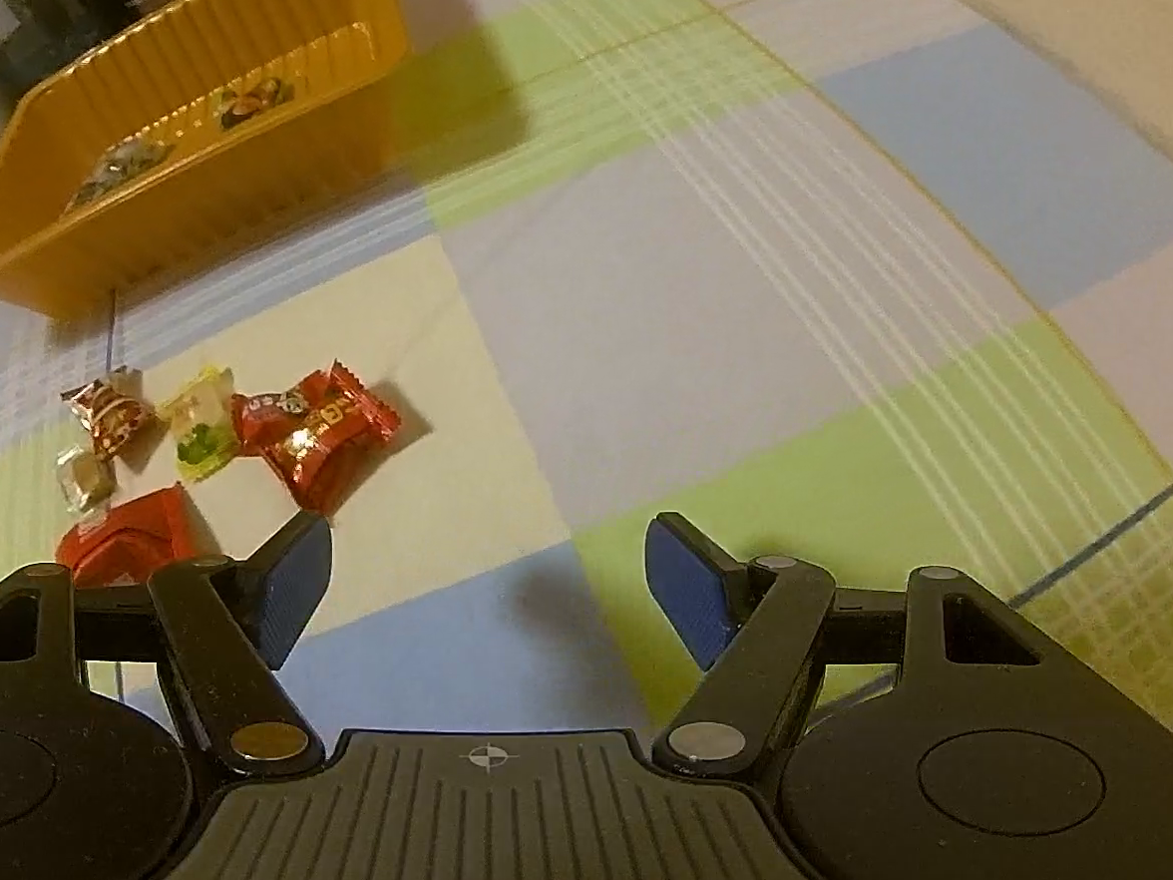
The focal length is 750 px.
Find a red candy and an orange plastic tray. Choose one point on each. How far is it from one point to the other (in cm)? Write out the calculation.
Red candy: at (325, 424), depth ≈ 24.1 cm
Orange plastic tray: at (308, 14), depth ≈ 42.6 cm
Offset across the image ≈ 24.0 cm
Depth offset = 42.6 - 24.1 = 18.5 cm
Straight-line distance = √(offset across the image² + depth offset²) = √(24.0² + 18.5²) = 30.3 cm
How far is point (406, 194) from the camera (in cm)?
32.5
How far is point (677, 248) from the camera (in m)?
0.263
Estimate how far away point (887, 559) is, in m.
0.179
